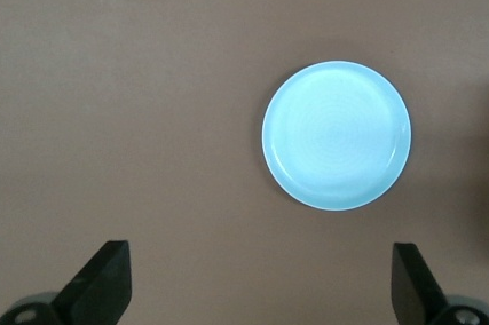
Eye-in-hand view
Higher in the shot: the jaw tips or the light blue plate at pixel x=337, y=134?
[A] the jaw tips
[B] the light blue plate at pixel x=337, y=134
[B] the light blue plate at pixel x=337, y=134
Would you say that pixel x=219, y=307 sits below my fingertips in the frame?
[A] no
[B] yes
[B] yes
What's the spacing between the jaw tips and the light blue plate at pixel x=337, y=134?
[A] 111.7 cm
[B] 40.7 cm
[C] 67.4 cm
[B] 40.7 cm
